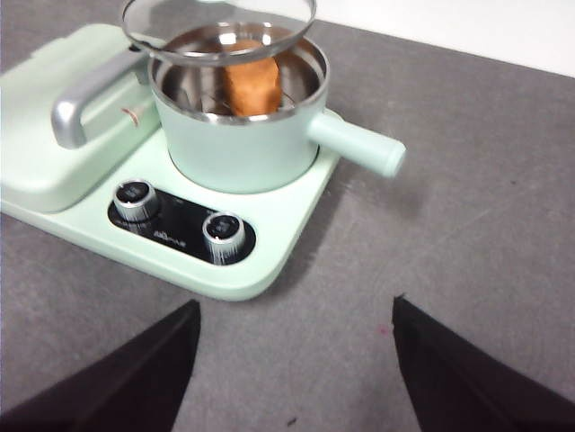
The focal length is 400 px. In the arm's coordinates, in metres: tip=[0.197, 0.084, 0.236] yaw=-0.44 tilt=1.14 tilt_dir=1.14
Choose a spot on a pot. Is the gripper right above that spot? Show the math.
Pot: pixel (243, 148)
Going straight down, the gripper lands: below the picture
Gap right in the picture: about -0.046 m
Gap up in the picture: about 0.203 m
Picture right, in the arm's axes = (cos(yaw), sin(yaw)) = (cos(-0.44), sin(-0.44)) = (0.905, -0.426)
Picture up, in the arm's axes = (-sin(yaw), cos(yaw)) = (0.426, 0.905)
Move = gap right * picture right + gap up * picture up = -0.046 * (0.905, -0.426) + 0.203 * (0.426, 0.905) = (0.045, 0.203) m
New position = tip + move = (0.197, 0.084) + (0.045, 0.203) = (0.242, 0.287) m
Length of the move = sqrt(0.045^2 + 0.203^2) = 0.208 m
Lined up (within 0.02 m)? 0.208 >= 0.02, so no
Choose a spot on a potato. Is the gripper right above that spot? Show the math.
Potato: pixel (250, 86)
Going straight down, the gripper lands: below the picture
Gap right in the picture: about -0.043 m
Gap up in the picture: about 0.260 m
Picture right, in the arm's axes = (cos(yaw), sin(yaw)) = (cos(-0.44), sin(-0.44)) = (0.905, -0.426)
Picture up, in the arm's axes = (-sin(yaw), cos(yaw)) = (0.426, 0.905)
Move = gap right * picture right + gap up * picture up = -0.043 * (0.905, -0.426) + 0.260 * (0.426, 0.905) = (0.072, 0.254) m
New position = tip + move = (0.197, 0.084) + (0.072, 0.254) = (0.269, 0.338) m
Length of the move = sqrt(0.072^2 + 0.254^2) = 0.264 m
Lined up (within 0.02 m)? 0.264 >= 0.02, so no
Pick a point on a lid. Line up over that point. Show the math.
Lid: pixel (219, 22)
Going straight down, the gripper lands: below the picture
Gap right in the picture: about -0.077 m
Gap up in the picture: about 0.345 m
Picture right, in the arm's axes = (cos(yaw), sin(yaw)) = (cos(-0.44), sin(-0.44)) = (0.905, -0.426)
Picture up, in the arm's axes = (-sin(yaw), cos(yaw)) = (0.426, 0.905)
Move = gap right * picture right + gap up * picture up = -0.077 * (0.905, -0.426) + 0.345 * (0.426, 0.905) = (0.077, 0.345) m
New position = tip + move = (0.197, 0.084) + (0.077, 0.345) = (0.274, 0.429) m
Length of the move = sqrt(0.077^2 + 0.345^2) = 0.353 m
Lined up before the move (within 0.02 m)? 0.353 >= 0.02, so no
